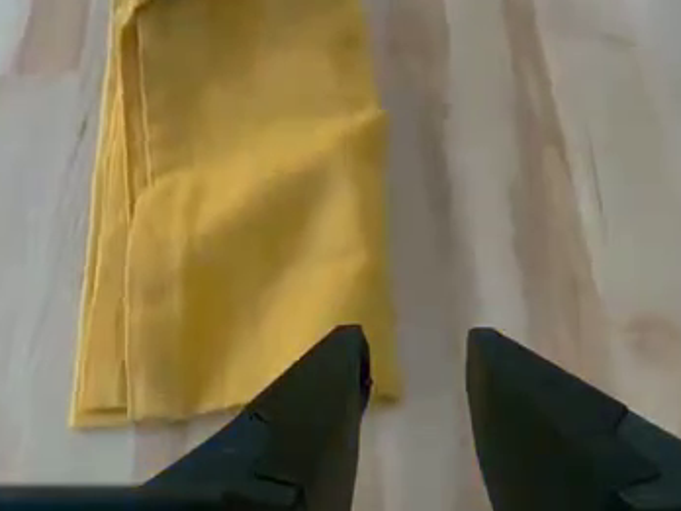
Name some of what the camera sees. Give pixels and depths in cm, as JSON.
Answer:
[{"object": "napkin", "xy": [241, 185], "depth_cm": 26.1}]

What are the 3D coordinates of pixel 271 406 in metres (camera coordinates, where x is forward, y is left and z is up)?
(0.075, 0.008, -0.018)

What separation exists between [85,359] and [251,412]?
184 millimetres

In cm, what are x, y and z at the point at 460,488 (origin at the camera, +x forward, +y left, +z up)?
(22.6, -4.3, -8.3)

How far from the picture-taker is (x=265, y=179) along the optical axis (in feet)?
0.856

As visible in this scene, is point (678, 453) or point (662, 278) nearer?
point (678, 453)

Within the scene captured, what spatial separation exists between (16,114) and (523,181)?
23.4 cm

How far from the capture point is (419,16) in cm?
31.6

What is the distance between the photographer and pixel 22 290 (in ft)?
0.850

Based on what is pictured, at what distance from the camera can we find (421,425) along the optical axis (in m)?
0.235

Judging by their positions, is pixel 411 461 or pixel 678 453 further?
pixel 411 461

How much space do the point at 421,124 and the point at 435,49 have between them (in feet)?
0.147

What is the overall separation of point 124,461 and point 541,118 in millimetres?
227

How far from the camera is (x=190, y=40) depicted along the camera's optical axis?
0.289 meters

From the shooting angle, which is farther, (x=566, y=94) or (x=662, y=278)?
(x=566, y=94)

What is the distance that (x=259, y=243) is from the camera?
25.5 centimetres

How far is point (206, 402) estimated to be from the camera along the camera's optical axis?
236mm

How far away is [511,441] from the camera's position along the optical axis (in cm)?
8.3
